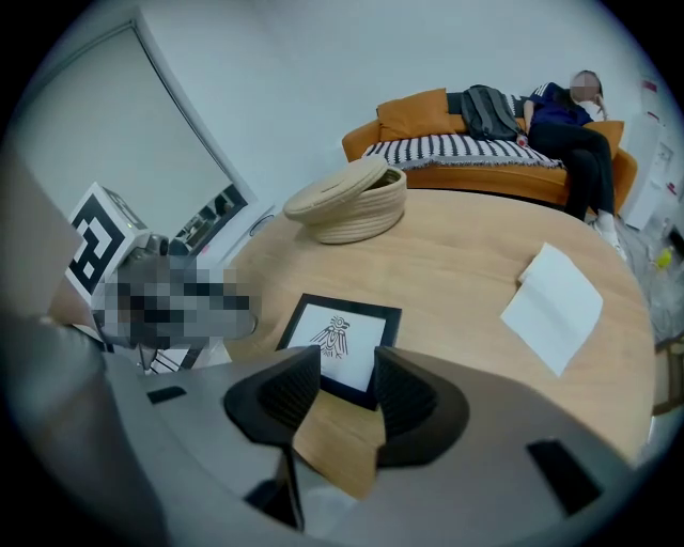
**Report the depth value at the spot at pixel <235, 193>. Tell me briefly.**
Depth: 114.8 cm.

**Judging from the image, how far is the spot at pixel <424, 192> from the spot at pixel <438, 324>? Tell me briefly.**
Just about 28.3 cm.

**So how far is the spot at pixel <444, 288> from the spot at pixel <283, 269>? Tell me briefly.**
~29.3 cm

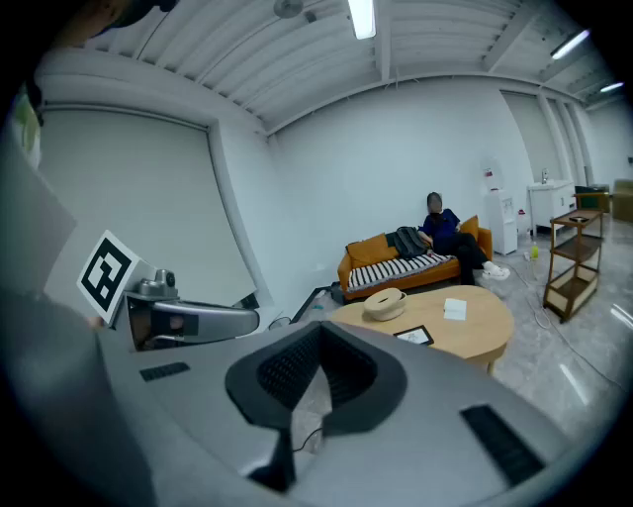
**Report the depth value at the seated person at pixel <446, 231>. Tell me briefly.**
Depth: 137.3 cm.

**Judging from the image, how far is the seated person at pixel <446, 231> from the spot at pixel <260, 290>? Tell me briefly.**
Just about 215.0 cm.

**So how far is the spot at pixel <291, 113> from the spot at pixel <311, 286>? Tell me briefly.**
~269.0 cm

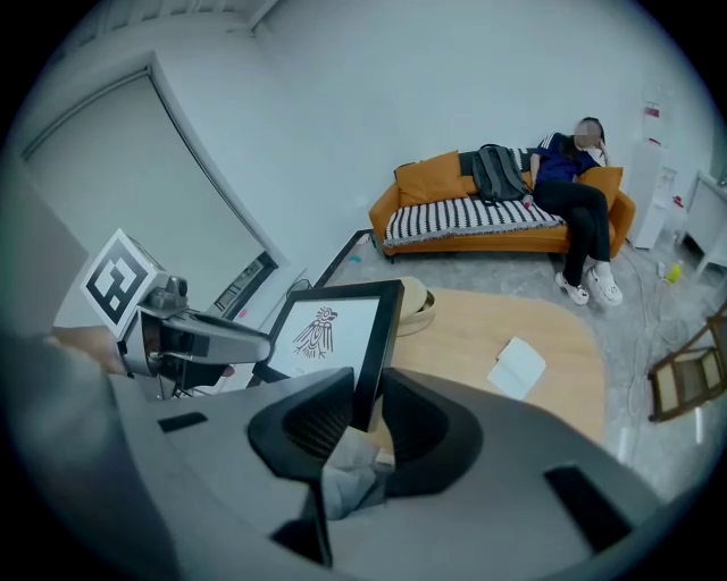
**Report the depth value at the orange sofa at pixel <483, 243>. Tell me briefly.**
Depth: 88.2 cm.

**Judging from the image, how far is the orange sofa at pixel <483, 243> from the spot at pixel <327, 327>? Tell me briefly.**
Just about 107.8 cm.

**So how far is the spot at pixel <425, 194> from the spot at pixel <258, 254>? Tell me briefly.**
~136.4 cm

